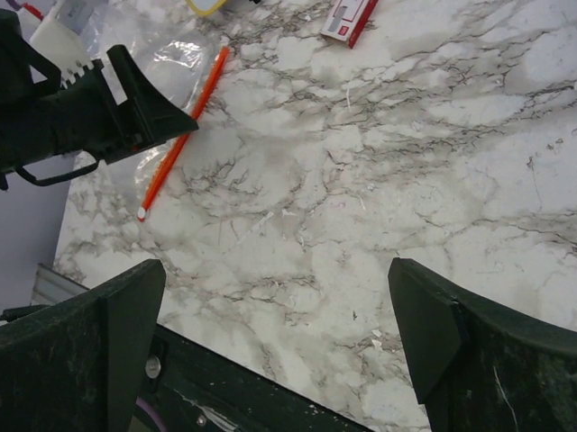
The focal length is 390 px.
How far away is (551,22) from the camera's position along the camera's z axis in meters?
0.300

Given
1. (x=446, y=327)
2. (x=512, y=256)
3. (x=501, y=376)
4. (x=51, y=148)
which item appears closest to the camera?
(x=501, y=376)

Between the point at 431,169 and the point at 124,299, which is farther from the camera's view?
the point at 431,169

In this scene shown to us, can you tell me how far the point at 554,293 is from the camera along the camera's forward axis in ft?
0.906

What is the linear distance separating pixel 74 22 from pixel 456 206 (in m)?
0.391

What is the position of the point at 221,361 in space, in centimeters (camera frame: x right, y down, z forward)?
(-7.7, 16.7, 44.7)

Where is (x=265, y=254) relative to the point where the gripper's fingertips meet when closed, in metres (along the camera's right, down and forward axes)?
(-0.021, 0.023, 0.282)

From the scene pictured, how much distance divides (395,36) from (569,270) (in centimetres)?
25.5

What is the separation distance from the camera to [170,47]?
580 millimetres

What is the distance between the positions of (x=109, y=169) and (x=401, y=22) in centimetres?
48.9

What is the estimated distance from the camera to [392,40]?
37.6 centimetres

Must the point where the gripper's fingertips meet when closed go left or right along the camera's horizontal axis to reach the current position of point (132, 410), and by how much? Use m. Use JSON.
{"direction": "left", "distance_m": 0.043}

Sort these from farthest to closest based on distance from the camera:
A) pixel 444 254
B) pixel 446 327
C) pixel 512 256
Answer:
pixel 444 254, pixel 512 256, pixel 446 327

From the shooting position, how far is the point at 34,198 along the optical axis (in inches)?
27.40

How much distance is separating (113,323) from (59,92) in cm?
34.1

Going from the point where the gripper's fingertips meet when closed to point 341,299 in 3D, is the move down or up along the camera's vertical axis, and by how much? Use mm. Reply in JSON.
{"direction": "down", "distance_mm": 60}

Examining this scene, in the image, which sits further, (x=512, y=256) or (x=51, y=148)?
(x=51, y=148)

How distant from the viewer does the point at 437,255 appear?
12.85 inches

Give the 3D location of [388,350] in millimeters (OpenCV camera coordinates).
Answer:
(87, 118, 339)

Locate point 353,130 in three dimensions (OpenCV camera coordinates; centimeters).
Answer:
(6.5, -8.5, 38.7)

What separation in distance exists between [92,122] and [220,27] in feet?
0.783

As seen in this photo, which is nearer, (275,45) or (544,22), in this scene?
(544,22)

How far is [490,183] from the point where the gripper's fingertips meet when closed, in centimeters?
23.6

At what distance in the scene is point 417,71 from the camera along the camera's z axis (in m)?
0.357

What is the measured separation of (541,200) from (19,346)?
0.325 meters

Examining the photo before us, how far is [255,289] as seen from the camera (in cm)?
43.2

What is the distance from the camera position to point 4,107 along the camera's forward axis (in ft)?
1.047
